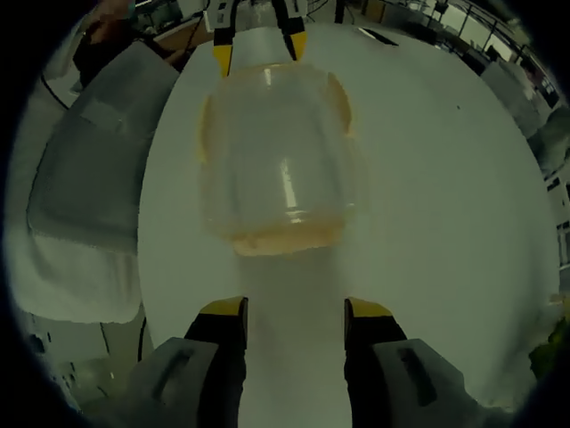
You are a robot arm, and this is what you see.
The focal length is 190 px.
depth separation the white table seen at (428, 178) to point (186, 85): 3.5 inches
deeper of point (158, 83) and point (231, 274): Point (158, 83)
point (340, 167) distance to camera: 7.5 inches
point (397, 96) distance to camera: 9.1 inches
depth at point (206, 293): 6.3 inches
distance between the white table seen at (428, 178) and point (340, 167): 4.5 inches
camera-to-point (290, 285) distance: 6.3 inches
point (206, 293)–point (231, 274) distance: 1.4 inches
